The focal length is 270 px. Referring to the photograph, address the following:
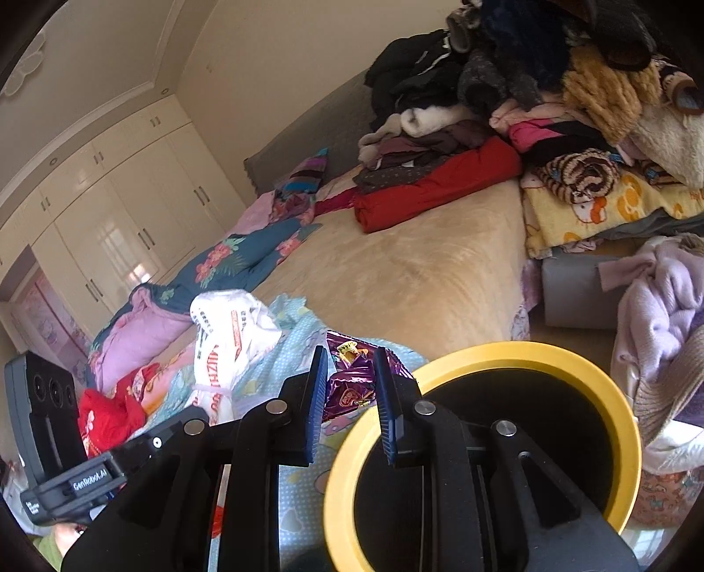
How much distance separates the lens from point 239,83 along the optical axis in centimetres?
171.2

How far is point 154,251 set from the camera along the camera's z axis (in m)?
2.281

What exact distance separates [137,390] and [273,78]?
2.150 meters

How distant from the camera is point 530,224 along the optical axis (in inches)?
22.51

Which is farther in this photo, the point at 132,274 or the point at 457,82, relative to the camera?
the point at 132,274

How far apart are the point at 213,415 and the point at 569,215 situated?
73.1 cm

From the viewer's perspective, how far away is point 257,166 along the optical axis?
6.831 feet

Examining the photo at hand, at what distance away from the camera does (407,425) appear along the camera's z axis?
0.075m

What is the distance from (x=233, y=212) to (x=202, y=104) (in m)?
1.385

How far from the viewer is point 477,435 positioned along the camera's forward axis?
0.068 meters

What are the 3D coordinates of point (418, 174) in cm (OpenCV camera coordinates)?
(19.7, -33.1, 71.8)

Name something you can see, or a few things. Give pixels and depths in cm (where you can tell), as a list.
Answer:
- white bag (229, 335): 18.1 cm
- crumpled purple foil wrapper (352, 387): 12.2 cm
- lilac garment (660, 308)

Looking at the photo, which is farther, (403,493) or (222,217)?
(222,217)

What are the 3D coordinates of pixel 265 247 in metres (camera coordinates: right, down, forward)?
(-0.350, -0.172, 1.066)

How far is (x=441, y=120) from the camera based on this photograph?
65.8 cm

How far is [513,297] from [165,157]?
3.350 metres

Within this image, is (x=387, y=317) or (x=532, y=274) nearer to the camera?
(x=387, y=317)

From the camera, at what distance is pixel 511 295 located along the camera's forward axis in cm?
51.8
